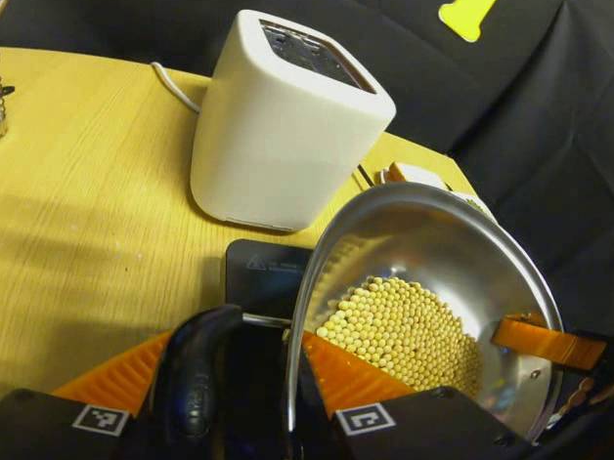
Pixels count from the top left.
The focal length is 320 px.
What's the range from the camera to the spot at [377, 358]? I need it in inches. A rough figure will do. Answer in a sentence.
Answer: In camera coordinates, the spot at [377, 358] has a depth of 7 inches.
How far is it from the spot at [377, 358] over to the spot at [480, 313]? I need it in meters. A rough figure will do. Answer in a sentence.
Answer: The real-world distance between the spot at [377, 358] and the spot at [480, 313] is approximately 0.13 meters.
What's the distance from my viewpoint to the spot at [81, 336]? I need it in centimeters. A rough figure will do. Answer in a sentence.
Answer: Looking through the camera, the spot at [81, 336] is about 16 centimeters away.
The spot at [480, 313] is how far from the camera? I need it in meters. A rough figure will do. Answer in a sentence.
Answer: The range from the camera to the spot at [480, 313] is 0.25 meters.
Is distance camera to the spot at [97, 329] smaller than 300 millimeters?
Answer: yes
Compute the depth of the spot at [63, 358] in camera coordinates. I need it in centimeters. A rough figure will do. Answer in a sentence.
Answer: Along the camera's viewing axis, the spot at [63, 358] is 14 centimeters out.
